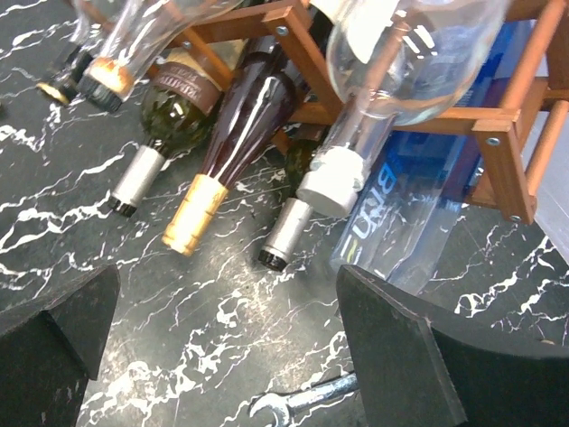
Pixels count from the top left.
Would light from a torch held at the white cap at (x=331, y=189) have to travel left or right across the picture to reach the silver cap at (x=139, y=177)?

left

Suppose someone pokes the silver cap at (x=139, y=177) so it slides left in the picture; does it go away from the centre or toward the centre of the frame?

away from the centre

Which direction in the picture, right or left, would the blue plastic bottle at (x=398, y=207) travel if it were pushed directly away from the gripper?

right

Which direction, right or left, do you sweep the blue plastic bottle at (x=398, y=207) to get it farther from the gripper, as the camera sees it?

right

